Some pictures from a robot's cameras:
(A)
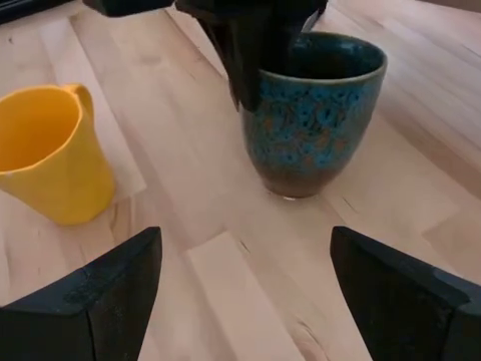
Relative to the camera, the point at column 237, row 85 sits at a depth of 209 millimetres.
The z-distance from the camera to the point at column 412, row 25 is 448 millimetres.
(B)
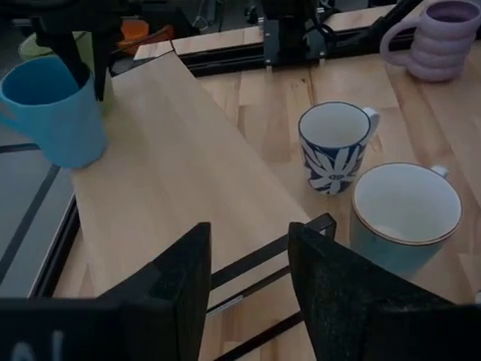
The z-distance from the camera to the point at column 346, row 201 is 454 millimetres.
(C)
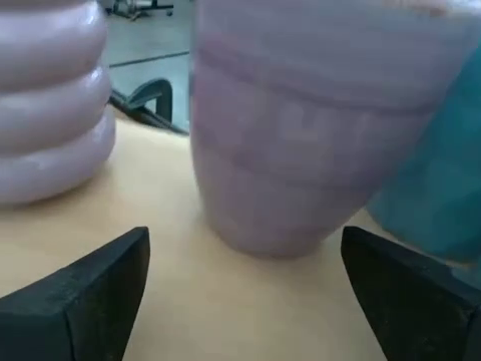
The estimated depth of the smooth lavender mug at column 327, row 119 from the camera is 91 millimetres.
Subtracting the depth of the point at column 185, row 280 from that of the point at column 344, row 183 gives -21 millimetres.
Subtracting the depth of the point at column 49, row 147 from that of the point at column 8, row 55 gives -26 millimetres.
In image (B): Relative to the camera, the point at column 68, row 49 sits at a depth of 300 millimetres.
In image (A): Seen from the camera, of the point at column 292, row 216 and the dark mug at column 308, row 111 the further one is the point at column 292, row 216.
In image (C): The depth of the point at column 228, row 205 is 127 millimetres.
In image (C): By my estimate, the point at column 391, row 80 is 83 millimetres from the camera.
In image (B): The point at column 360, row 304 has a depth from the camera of 63 millimetres.
